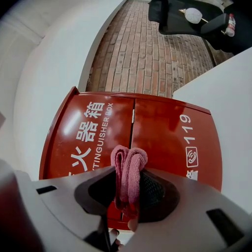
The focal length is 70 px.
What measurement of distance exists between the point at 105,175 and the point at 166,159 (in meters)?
0.120

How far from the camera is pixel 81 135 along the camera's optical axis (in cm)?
14.8

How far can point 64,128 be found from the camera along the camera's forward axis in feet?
0.504

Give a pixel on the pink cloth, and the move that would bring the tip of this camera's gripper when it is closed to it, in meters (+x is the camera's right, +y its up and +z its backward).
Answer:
(129, 165), offset (0.007, 0.008, 0.020)

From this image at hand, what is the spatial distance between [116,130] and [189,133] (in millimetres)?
177

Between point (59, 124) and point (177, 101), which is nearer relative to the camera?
point (59, 124)

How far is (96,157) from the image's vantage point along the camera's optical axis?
0.131 metres

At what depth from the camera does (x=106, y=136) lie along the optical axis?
0.489 ft

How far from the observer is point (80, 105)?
180 millimetres

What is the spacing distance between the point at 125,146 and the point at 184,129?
14.9cm

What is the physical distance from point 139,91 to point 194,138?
0.492 meters

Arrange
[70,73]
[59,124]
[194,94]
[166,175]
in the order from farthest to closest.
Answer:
1. [70,73]
2. [194,94]
3. [59,124]
4. [166,175]

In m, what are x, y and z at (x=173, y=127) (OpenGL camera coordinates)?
(0.112, -0.004, -0.156)

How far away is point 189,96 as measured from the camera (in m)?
0.328

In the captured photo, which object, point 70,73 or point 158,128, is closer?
point 158,128

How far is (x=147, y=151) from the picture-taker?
0.448 ft

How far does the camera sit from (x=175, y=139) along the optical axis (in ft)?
0.474

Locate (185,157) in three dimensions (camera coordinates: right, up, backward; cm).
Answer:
(12.8, -6.7, -12.6)
